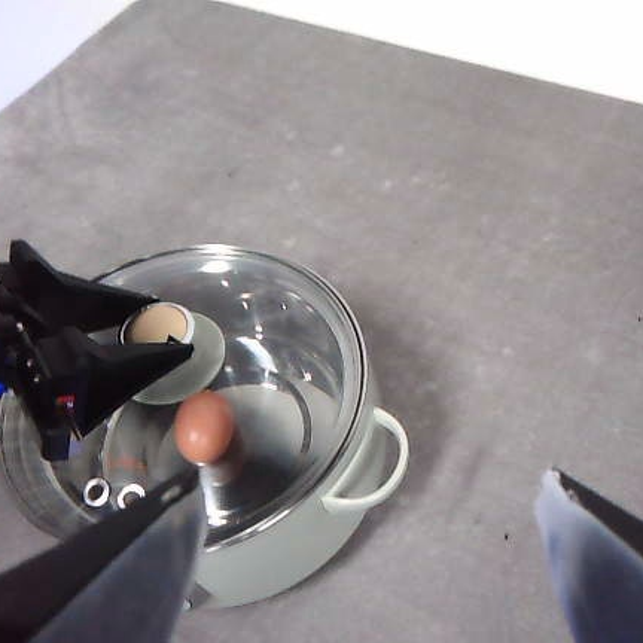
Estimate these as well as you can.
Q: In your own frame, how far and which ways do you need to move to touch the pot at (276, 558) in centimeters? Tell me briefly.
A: 6.1 cm to the left, 20.3 cm down and 23.6 cm forward.
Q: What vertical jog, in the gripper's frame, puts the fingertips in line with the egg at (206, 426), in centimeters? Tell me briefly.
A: Go 15.0 cm down.
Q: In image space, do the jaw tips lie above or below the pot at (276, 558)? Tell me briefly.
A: The jaw tips appear above the pot at (276, 558) in the picture.
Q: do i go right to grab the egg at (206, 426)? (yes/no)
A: No
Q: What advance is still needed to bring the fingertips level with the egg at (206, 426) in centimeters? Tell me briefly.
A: About 31.6 cm.
